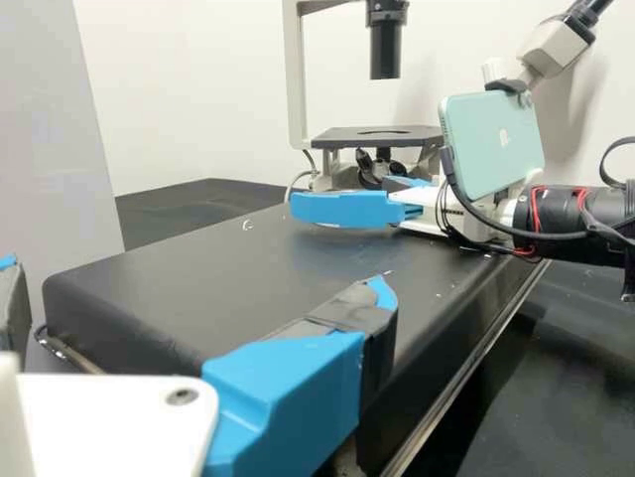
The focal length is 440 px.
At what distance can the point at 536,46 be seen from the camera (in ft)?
1.761

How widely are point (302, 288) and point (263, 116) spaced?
0.809 meters

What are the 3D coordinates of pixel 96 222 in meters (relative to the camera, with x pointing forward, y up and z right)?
(0.344, 0.014, -0.168)

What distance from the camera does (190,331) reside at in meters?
0.221

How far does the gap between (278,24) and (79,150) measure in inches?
27.84

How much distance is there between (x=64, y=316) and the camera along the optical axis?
27.1cm

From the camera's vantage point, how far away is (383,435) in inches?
7.74

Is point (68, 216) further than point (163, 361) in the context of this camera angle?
Yes

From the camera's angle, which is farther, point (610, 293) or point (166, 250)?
point (610, 293)

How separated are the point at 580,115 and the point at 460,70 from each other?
20.0 cm

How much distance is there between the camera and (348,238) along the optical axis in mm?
361

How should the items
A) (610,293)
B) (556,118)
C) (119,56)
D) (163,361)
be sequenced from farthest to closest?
(119,56), (556,118), (610,293), (163,361)

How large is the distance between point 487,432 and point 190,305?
0.202m

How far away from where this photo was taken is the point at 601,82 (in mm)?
627

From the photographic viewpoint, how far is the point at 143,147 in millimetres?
1045

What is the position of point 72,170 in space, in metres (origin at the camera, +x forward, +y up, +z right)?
(0.324, 0.050, -0.175)

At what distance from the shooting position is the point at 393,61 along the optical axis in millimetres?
582

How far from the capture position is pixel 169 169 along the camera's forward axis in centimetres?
110.0

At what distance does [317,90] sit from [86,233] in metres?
0.667

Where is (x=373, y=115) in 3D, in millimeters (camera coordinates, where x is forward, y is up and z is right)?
(857, 240, 112)

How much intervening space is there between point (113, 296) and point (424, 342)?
0.175 metres

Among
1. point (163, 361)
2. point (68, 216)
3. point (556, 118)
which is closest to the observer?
point (163, 361)

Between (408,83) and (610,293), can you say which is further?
(408,83)
